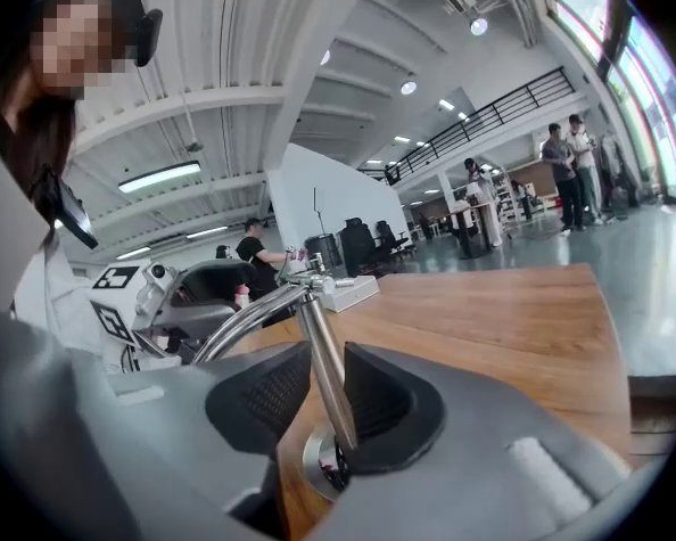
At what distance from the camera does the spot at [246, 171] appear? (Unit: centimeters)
264.4 cm
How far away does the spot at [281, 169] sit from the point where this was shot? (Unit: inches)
106.3 in
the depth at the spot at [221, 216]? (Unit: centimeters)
386.5 cm
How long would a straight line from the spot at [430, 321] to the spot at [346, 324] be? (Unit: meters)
0.280 m
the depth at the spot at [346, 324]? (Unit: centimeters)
60.1 cm
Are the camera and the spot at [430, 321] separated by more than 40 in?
no
